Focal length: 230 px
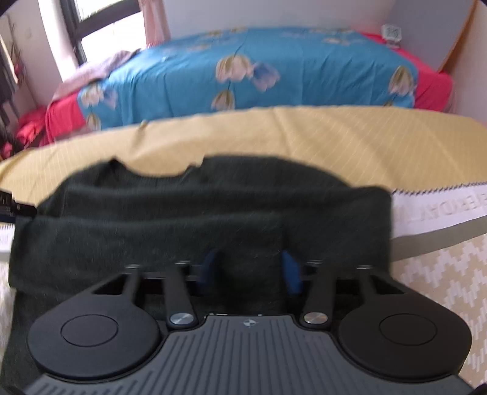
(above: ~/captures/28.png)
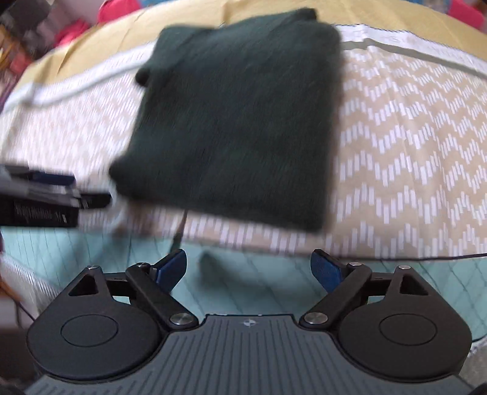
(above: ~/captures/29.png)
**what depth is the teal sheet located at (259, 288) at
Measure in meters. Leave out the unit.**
0.160

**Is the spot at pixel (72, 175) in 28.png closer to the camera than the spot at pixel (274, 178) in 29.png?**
Nope

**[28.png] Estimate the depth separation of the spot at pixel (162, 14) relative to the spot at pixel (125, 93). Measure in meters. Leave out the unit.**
0.283

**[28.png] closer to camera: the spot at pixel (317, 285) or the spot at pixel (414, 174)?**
spot at pixel (317, 285)

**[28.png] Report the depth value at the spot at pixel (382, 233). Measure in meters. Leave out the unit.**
0.141

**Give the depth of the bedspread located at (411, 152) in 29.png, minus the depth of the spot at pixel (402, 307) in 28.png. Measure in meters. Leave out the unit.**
0.118

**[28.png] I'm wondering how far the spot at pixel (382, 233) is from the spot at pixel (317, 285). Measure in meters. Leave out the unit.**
0.095

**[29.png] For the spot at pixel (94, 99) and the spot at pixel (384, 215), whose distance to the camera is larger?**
spot at pixel (94, 99)

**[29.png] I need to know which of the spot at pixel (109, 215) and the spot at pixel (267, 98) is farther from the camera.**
spot at pixel (109, 215)

